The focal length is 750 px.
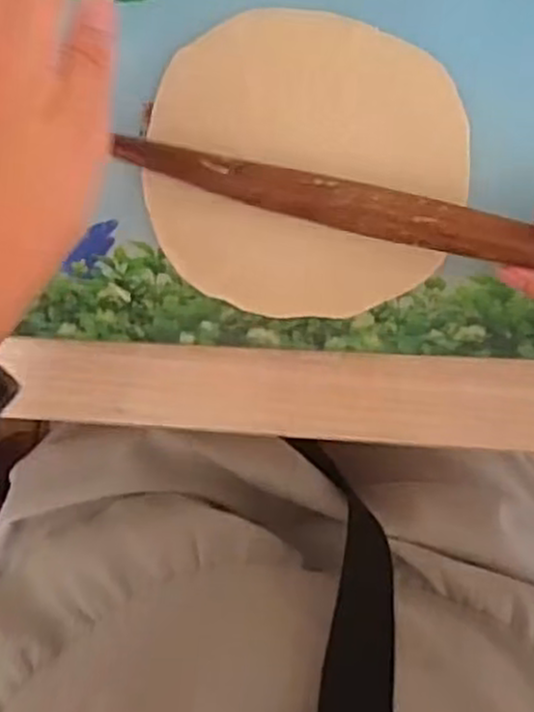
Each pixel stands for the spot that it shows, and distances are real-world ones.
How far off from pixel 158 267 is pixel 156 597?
0.543 feet

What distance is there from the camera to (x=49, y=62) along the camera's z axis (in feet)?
0.885

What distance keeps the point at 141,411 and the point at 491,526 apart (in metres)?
0.206

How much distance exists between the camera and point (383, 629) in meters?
0.366

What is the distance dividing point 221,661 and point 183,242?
0.197 m

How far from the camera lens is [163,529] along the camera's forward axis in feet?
1.422

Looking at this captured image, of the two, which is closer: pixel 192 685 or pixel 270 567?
pixel 192 685

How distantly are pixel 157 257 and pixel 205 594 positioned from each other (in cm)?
16.9

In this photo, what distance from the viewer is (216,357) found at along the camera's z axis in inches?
16.33

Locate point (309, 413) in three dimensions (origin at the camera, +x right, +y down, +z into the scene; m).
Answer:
(0.024, 0.027, 0.415)

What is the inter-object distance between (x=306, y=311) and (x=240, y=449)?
0.329 ft

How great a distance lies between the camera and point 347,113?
1.297 feet

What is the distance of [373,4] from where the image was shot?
1.304 feet

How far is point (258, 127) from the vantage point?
1.296ft

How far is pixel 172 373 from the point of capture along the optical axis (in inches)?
16.40

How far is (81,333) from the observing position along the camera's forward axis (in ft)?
1.356

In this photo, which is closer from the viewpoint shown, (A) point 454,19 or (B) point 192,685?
(B) point 192,685

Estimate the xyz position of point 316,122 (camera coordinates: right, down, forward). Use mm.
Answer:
(27, -129, 396)

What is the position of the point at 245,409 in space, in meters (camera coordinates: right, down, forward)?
(-0.010, 0.024, 0.418)

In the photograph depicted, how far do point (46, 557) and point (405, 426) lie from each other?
0.691ft
